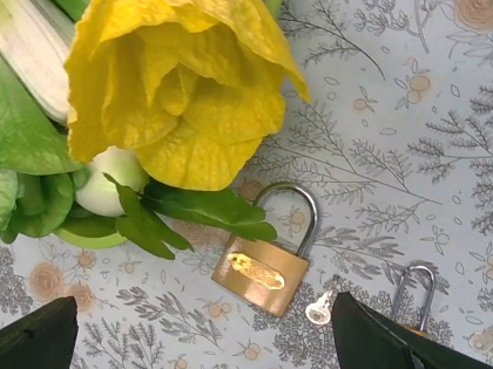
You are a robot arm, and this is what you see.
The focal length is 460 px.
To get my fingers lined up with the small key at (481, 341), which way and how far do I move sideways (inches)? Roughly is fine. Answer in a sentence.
Centering the tool tip on the small key at (481, 341) calls for a sideways translation of 8 in right.
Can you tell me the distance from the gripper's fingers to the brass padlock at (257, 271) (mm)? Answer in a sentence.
The brass padlock at (257, 271) lies roughly 219 mm from the fingertips.
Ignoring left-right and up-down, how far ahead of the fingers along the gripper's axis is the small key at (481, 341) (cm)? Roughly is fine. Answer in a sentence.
To be level with the small key at (481, 341), the gripper must still advance 8 cm.
